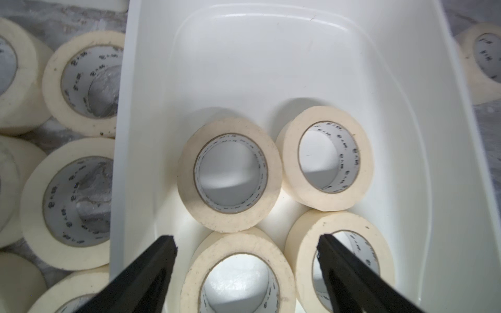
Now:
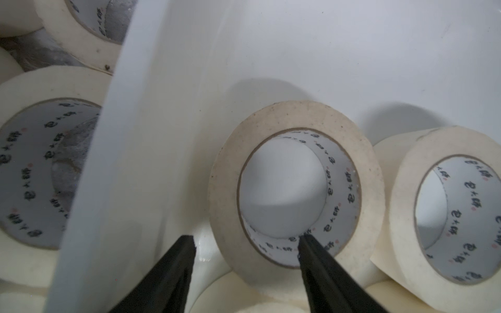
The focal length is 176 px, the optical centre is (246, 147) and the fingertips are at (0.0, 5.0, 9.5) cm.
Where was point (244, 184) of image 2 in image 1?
[203, 176]
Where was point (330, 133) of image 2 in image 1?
[240, 132]
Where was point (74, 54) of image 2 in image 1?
[80, 132]
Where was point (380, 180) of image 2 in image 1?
[275, 149]
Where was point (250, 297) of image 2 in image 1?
[217, 237]
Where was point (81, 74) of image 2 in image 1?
[86, 142]
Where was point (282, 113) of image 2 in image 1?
[209, 129]
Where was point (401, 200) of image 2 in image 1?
[289, 157]
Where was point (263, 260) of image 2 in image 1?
[218, 214]
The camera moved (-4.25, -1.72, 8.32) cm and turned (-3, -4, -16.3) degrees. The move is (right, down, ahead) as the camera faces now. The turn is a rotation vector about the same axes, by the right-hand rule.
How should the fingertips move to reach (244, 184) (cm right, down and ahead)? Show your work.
In image 1: (203, 176)
Lens distortion: small
Without the rotation = (203, 176) rotated by (3, 4, 16.3) degrees = (211, 155)
Parallax in x = 211 - 244 = -33 px
Pixels from centre = 211 - 246 = -35 px
Depth = (focal length · move right - pixels from centre · move ahead) / parallax = (176 · (-4.25) - (-35) · 8.32) / (-33) = (-748 - (-291.2)) / (-33) = -456.8 / (-33) = 13.8 cm
Right of the camera = (x - centre x) · depth / focal length = (244 - 246) · 13.8 / 176 = -0.2 cm
Down from the camera = (y - centre y) · depth / focal length = (184 - 147) · 13.8 / 176 = 2.9 cm
From the fingertips = (right, down, depth) - fingertips = (-0.2, 2.9, 13.8) - (0.0, 5.0, 9.5) = (-0.2, -2.1, 4.3) cm
Between the fingers? no
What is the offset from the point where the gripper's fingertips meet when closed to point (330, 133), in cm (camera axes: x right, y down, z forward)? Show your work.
In image 1: (240, 132)
Lens distortion: small
Without the rotation = (240, 132) rotated by (3, 4, 16.3) degrees = (258, 123)
Parallax in x = 258 - 330 = -72 px
Pixels from centre = 258 - 246 = 12 px
Depth = (focal length · move right - pixels from centre · move ahead) / parallax = (176 · (-4.25) - 12 · 8.32) / (-72) = (-748 - 99.84) / (-72) = -847.84 / (-72) = 11.8 cm
Right of the camera = (x - centre x) · depth / focal length = (330 - 246) · 11.8 / 176 = 5.6 cm
Down from the camera = (y - centre y) · depth / focal length = (133 - 147) · 11.8 / 176 = -0.9 cm
From the fingertips = (right, down, depth) - fingertips = (5.6, -0.9, 11.8) - (0.0, 5.0, 9.5) = (5.6, -5.9, 2.3) cm
Between the fingers? no
